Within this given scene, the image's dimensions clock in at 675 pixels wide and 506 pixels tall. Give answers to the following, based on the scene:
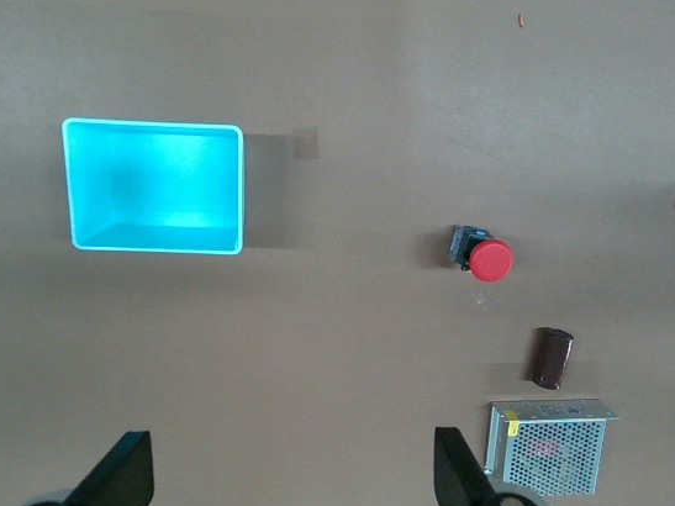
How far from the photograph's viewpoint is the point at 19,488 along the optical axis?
530mm

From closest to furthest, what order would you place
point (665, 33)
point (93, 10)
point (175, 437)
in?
point (93, 10) < point (665, 33) < point (175, 437)

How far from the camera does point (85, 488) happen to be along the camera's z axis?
0.374ft

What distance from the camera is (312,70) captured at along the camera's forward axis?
443 millimetres

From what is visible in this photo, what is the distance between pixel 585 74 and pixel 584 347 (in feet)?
0.943

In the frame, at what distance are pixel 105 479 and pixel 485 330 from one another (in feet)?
1.509

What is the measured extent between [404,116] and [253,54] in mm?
151

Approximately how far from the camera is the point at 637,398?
0.555 metres

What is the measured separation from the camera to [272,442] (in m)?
0.537

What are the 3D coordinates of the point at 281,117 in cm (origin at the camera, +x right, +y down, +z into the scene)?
(-5.3, -12.7, 45.2)

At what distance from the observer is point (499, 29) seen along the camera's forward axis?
445mm

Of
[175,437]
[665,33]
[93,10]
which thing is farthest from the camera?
[175,437]

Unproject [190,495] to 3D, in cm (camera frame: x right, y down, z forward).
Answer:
(-17.2, 28.3, 54.7)

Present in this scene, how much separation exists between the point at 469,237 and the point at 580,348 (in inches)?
8.06

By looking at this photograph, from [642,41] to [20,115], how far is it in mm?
586

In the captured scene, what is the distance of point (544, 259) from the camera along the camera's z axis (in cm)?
50.5

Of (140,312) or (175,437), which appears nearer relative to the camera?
(140,312)

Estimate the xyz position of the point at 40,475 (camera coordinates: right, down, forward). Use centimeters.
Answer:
(-33.9, 25.4, 52.8)

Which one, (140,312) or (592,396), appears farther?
(592,396)

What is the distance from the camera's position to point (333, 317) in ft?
1.657

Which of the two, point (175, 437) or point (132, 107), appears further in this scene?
point (175, 437)

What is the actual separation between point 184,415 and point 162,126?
31.6 centimetres

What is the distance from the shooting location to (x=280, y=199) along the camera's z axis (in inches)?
18.54
